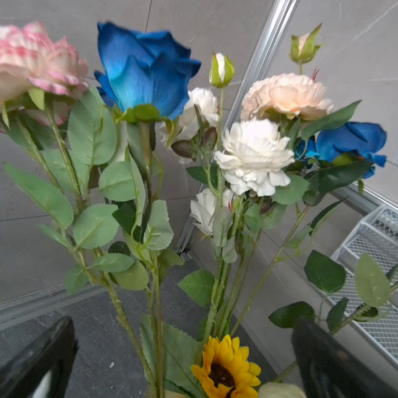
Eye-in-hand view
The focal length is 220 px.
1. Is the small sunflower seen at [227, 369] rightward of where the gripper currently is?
Yes
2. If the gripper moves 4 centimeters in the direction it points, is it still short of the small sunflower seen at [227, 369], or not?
Yes
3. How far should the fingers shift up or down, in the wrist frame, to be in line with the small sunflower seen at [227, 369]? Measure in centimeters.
Down 17.3 centimeters
